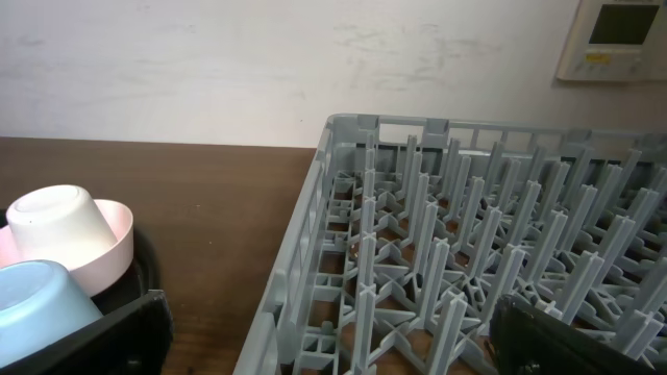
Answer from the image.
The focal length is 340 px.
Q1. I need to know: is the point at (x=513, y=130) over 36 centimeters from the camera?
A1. Yes

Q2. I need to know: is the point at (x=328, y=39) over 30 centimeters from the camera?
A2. Yes

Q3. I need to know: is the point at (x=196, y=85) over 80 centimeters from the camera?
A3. No

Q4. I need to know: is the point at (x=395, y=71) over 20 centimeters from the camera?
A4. Yes

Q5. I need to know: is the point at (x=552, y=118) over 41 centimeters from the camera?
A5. Yes

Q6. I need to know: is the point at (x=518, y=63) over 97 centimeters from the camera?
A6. No

